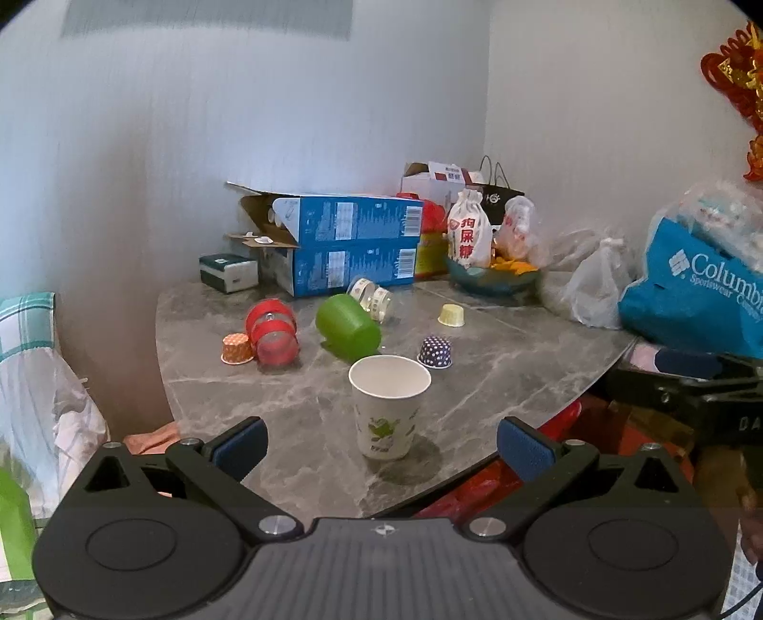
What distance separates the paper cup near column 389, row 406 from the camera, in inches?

~10.9 inches.

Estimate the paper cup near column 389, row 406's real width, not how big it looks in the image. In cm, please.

~5.7 centimeters.

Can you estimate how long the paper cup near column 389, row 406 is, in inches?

~3.8 inches.

